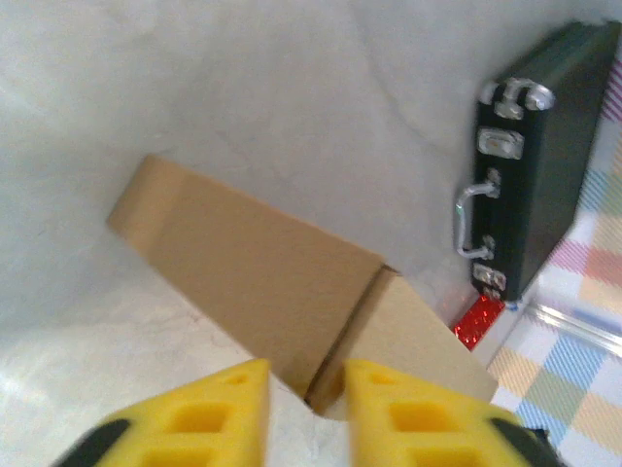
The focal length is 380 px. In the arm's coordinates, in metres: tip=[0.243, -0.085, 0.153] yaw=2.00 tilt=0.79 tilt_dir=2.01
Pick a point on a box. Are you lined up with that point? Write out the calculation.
Box: at (253, 263)
Going straight down, the gripper lands at: (287, 363)
Offset right in the picture ≈ 0.012 m (measured in the arm's xy plane; from this camera angle, the point appears left of the landing spot)
Offset up in the picture ≈ 0.012 m
Picture right, in the arm's axes = (cos(yaw), sin(yaw)) = (cos(2.00), sin(2.00)) = (-0.416, 0.909)
Picture up, in the arm's axes = (-sin(yaw), cos(yaw)) = (-0.909, -0.416)
Move = offset right × picture right + offset up × picture up = 0.012 × (-0.416, 0.909) + 0.012 × (-0.909, -0.416) = (-0.016, 0.006) m
Target = tip + move = (0.243, -0.085) + (-0.016, 0.006) = (0.227, -0.079) m
Length of the move = √((-0.016)² + 0.006²) = 0.017 m
Lined up (within 0.02 m)? 0.017 < 0.02, so yes
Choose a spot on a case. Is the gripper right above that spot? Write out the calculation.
Case: at (544, 146)
Going straight down, the gripper lands at: (287, 363)
Offset right in the picture ≈ 0.373 m
Offset up in the picture ≈ -0.011 m (measured in the arm's xy plane; from this camera angle, the point appears above the landing spot)
Picture right, in the arm's axes = (cos(yaw), sin(yaw)) = (cos(2.00), sin(2.00)) = (-0.416, 0.909)
Picture up, in the arm's axes = (-sin(yaw), cos(yaw)) = (-0.909, -0.416)
Move = offset right × picture right + offset up × picture up = 0.373 × (-0.416, 0.909) + (-0.011) × (-0.909, -0.416) = (-0.145, 0.344) m
Target = tip + move = (0.243, -0.085) + (-0.145, 0.344) = (0.098, 0.259) m
Length of the move = √((-0.145)² + 0.344²) = 0.373 m
Lined up (within 0.02 m)? 0.373 ≥ 0.02, so no
